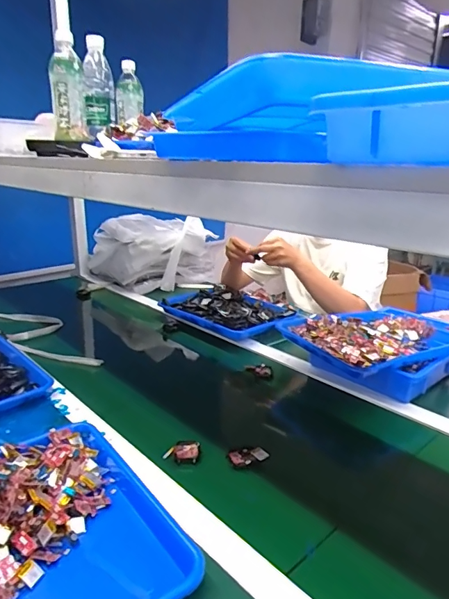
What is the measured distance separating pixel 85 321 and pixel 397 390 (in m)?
1.163

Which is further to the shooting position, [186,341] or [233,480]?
[186,341]

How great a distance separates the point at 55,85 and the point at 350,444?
864mm

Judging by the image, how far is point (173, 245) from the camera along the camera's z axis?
1336 millimetres

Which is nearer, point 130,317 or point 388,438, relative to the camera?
point 388,438

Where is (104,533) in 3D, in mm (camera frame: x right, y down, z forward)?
(-139, 271, 508)

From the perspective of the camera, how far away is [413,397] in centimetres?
78.9

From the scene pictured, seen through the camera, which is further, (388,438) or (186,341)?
(186,341)

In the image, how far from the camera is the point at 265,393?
1166 millimetres

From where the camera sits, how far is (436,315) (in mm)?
2516

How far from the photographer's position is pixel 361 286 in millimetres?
1178

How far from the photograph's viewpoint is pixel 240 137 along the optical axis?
15.72 inches

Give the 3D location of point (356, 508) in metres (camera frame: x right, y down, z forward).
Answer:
(0.251, 0.396, 0.832)

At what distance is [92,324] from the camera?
1.599 m

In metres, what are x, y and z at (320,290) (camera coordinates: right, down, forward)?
(0.240, -0.023, 1.096)

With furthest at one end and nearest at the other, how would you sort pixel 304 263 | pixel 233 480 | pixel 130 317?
pixel 130 317 > pixel 304 263 > pixel 233 480

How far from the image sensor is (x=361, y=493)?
0.834 metres

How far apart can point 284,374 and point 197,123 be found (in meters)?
0.837

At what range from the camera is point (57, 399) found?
784 millimetres

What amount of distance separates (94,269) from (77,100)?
0.777 meters

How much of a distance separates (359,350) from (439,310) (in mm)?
2083

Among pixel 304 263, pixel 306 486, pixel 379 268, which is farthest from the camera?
pixel 379 268

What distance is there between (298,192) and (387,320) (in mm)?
676
